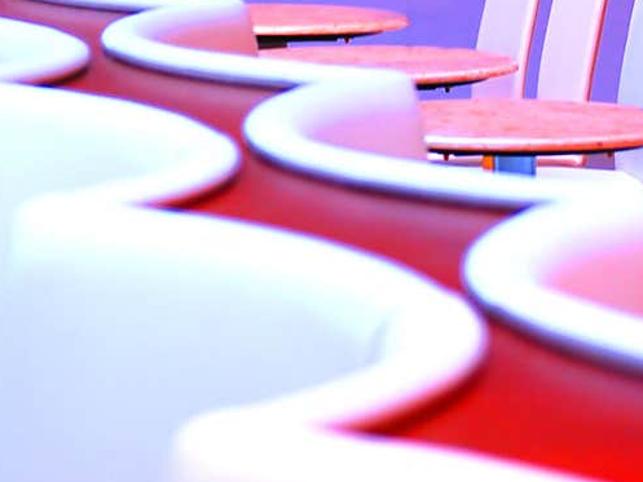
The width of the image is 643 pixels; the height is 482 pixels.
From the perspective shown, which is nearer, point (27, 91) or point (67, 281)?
point (67, 281)

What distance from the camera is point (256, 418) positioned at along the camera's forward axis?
1124 millimetres

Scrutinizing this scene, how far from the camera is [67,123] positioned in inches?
85.4

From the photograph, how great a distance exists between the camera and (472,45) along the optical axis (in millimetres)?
13914

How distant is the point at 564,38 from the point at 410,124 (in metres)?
7.22

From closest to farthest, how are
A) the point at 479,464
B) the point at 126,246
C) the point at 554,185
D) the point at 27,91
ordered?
the point at 479,464, the point at 126,246, the point at 554,185, the point at 27,91

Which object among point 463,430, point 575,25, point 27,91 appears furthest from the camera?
point 575,25

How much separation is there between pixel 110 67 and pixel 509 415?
66.7 inches

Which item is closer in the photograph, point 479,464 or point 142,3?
point 479,464

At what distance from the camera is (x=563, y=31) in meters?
9.85

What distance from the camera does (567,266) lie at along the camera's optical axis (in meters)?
1.62

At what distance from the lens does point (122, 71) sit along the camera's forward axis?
295cm

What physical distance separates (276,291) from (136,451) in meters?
0.12

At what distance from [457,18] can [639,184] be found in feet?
20.0

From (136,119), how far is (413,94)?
1.91ft

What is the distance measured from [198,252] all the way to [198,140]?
57cm

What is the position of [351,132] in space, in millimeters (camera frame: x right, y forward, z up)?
(21, 2451, 78)

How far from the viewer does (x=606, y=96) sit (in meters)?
14.2

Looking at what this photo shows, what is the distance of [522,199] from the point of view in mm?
1911

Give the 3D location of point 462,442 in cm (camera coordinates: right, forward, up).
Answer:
(5, 128, -8)

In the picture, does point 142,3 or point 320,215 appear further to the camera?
point 142,3

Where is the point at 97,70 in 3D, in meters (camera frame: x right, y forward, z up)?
(-0.19, 2.97, 0.15)

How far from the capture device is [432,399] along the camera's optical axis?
128cm
